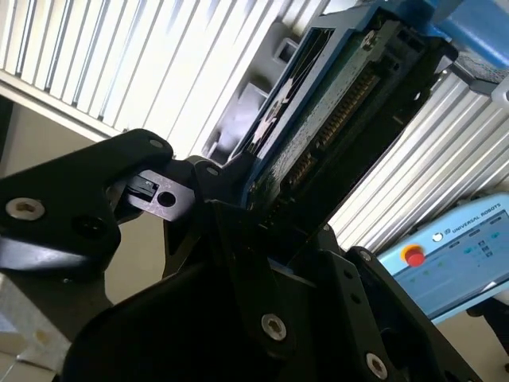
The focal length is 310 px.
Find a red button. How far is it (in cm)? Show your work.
Location: (414, 256)
Edges: (406, 261), (423, 253)
Size in the image = √((423 − 406)² + (261 − 253)²) = 19 px
Real size ≈ 3.1 cm
Distance = focal length × real size / size in the image = 310 × 3.1 / 19 = 50.6 cm
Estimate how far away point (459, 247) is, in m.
0.539
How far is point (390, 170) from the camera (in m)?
0.505
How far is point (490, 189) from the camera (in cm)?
51.6
